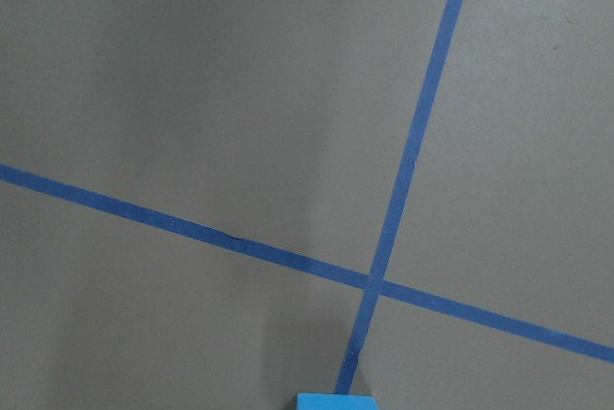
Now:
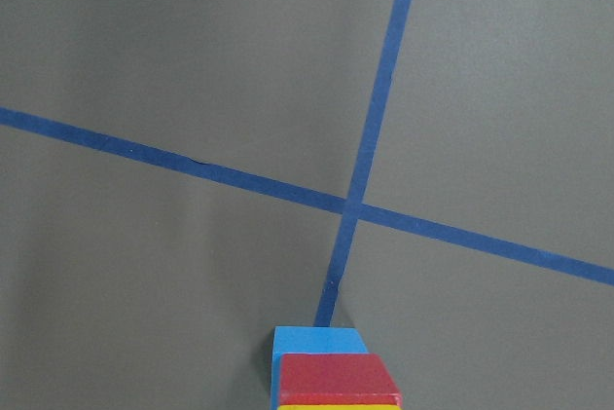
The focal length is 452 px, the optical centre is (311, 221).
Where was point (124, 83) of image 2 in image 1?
[167, 162]
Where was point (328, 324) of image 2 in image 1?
[347, 392]
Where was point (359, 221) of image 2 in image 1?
[380, 296]
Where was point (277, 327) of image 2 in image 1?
[300, 394]
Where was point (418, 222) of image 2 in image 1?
[435, 299]
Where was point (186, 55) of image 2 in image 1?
[226, 138]
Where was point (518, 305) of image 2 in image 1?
[525, 379]
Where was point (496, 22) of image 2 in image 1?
[513, 117]
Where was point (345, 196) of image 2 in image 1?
[368, 272]
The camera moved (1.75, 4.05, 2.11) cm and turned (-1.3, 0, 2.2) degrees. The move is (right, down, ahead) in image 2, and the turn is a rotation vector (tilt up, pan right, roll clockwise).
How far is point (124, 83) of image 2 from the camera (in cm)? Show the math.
Same point in image 1: (167, 162)
Lens distortion: small
With the camera's turn undone = (167, 162) rotated by (1.3, 0, -2.2) degrees = (164, 157)
Disparity in y = 157 - 83 = 74 px
Pixels from centre = 157 - 221 = -64 px
Depth = (focal length * move down - pixels from centre * move ahead) / disparity = (452 * 4.05 - (-64) * 2.11) / 74 = (1830.6 - (-135.04)) / 74 = 1965.64 / 74 = 26.6 cm
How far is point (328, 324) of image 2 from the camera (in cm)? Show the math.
Same point in image 1: (347, 392)
Lens distortion: small
With the camera's turn undone = (347, 392) rotated by (1.3, 0, -2.2) degrees = (353, 379)
Disparity in y = 379 - 324 = 55 px
Pixels from centre = 379 - 221 = 158 px
Depth = (focal length * move down - pixels from centre * move ahead) / disparity = (452 * 4.05 - 158 * 2.11) / 55 = (1830.6 - 333.38) / 55 = 1497.22 / 55 = 27.2 cm
